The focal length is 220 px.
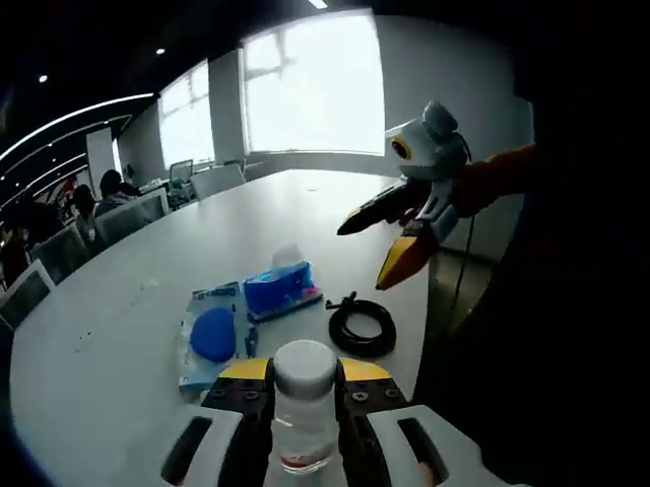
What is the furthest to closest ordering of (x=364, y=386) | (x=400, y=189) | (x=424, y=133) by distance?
(x=400, y=189) > (x=424, y=133) > (x=364, y=386)

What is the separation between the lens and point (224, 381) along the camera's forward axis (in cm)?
7.4

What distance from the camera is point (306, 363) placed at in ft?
0.309

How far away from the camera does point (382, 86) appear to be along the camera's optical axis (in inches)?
61.56

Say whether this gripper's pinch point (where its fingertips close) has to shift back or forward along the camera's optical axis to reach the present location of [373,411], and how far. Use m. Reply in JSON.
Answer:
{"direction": "back", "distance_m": 0.066}

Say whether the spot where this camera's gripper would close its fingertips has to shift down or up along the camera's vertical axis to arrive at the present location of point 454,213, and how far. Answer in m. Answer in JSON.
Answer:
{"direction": "up", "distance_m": 0.096}

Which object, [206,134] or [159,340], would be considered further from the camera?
[206,134]

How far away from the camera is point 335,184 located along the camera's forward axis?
1.105 meters

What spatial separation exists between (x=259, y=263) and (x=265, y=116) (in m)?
2.724

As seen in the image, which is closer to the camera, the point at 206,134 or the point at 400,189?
the point at 400,189

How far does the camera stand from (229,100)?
7.720ft

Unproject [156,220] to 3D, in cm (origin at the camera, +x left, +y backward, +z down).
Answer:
(84.8, -90.8, -20.4)

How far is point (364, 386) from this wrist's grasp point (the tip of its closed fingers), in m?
0.054

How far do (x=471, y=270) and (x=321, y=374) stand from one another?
6.666 ft

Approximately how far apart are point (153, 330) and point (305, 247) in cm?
41.2

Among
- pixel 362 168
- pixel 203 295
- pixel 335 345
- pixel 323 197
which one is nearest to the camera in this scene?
pixel 335 345

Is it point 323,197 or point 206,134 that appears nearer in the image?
point 323,197

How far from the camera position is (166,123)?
311.6 cm

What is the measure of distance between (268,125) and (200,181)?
1.741 m

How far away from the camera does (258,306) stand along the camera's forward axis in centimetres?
35.9

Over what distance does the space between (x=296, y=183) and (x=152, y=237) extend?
2.673 ft

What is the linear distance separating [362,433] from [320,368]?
0.042 m

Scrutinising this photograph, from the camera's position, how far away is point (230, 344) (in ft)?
0.973

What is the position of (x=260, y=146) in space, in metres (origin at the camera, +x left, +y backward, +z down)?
(0.780, -2.657, -1.570)

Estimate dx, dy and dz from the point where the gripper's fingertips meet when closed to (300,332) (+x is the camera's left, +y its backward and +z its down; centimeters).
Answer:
(2.3, -20.7, 6.7)

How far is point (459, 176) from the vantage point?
17.9cm

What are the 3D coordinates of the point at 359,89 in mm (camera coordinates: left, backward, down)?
(-443, -1698, -1755)
